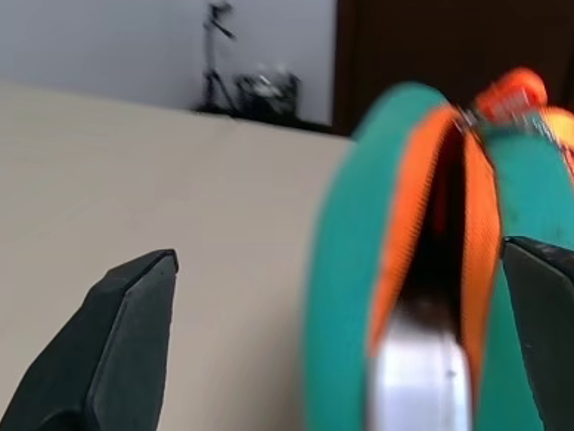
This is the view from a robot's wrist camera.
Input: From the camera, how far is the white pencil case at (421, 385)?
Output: About 172 millimeters.
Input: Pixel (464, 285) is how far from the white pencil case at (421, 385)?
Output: About 33 millimeters.
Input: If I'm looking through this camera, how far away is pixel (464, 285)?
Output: About 178 millimeters.
